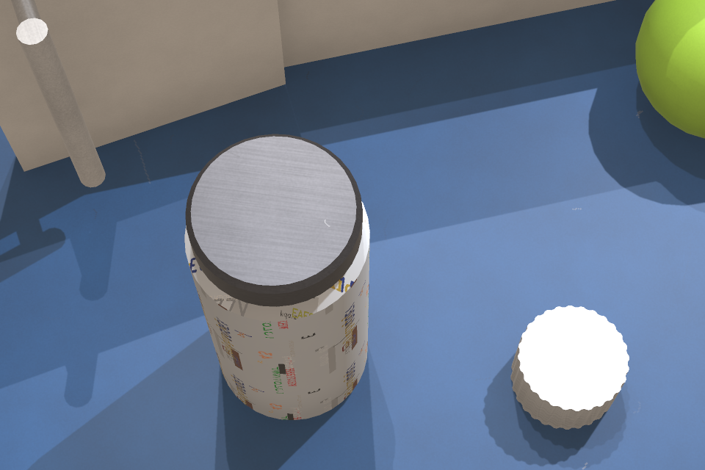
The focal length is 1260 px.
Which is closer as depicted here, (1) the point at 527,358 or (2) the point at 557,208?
(1) the point at 527,358

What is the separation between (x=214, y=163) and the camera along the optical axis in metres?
0.414

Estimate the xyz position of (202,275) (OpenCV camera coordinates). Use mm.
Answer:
(-50, 13, 417)

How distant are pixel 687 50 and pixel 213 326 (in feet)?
0.756

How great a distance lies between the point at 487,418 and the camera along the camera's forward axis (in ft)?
1.712

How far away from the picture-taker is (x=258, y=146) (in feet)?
1.366

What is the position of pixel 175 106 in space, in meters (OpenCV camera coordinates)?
(-0.080, -0.058, 0.567)

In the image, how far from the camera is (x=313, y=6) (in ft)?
1.820

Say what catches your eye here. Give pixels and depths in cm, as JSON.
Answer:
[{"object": "cap", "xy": [569, 367], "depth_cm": 50.3}]

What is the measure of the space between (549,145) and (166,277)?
0.183 metres

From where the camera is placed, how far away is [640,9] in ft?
1.987

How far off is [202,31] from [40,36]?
10.3 centimetres

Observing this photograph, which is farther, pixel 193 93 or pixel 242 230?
pixel 193 93

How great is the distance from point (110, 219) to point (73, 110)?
92 millimetres

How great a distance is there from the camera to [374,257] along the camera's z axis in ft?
1.812

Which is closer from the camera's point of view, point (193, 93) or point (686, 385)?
point (686, 385)

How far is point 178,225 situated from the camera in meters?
0.559

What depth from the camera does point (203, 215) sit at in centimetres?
40.6
